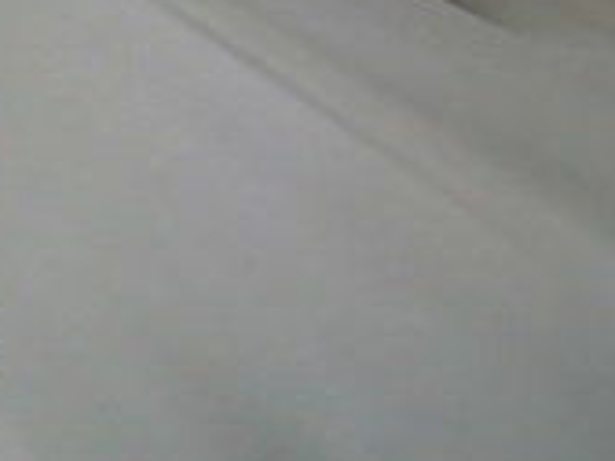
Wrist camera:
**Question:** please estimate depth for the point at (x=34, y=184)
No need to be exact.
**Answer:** Around 0.22 meters.

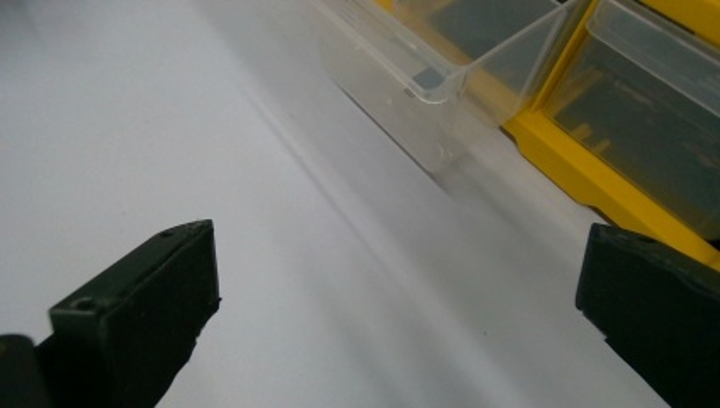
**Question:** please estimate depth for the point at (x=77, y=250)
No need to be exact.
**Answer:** Around 0.22 meters.

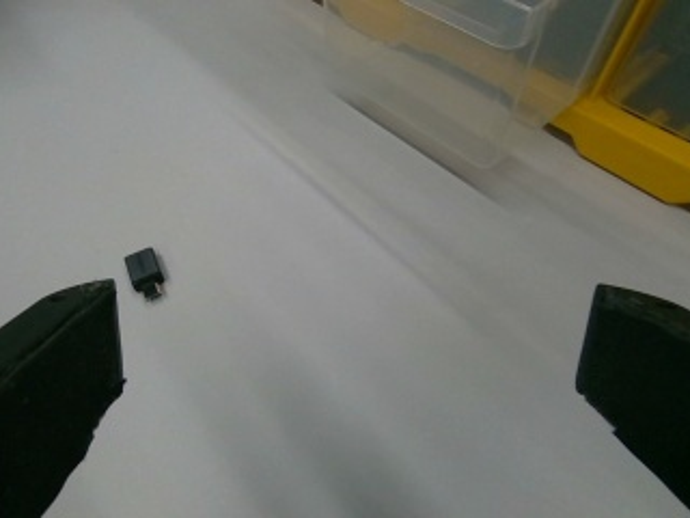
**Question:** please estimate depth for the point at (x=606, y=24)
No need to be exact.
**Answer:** Around 0.21 meters.

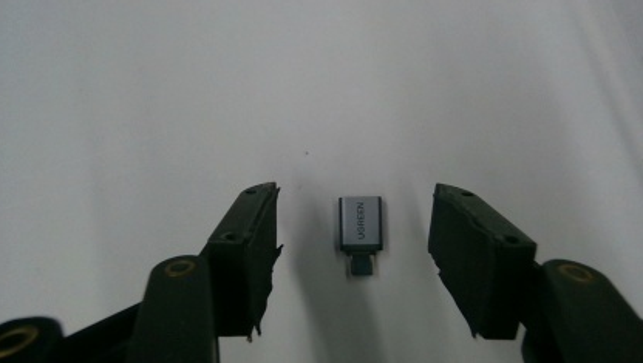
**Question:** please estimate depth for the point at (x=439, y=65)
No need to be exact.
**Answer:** Around 0.13 meters.

